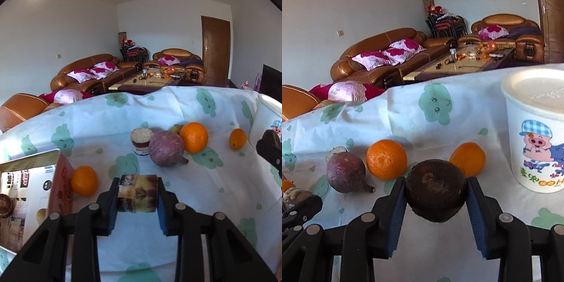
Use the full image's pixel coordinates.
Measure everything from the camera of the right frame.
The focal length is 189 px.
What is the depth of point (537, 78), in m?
0.157
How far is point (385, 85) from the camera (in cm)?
206.1
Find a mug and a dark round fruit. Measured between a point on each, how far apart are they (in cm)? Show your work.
Mug: pixel (552, 137), depth: about 11.3 cm
Dark round fruit: pixel (435, 195), depth: about 10.1 cm
Gap in the image plane: about 8.8 cm
Depth gap = 11.3 - 10.1 = 1.2 cm
Total distance = sqrt(gap in the image plane^2 + depth gap^2) = sqrt(8.8^2 + 1.2^2) = 8.9 cm
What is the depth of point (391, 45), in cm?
272.7
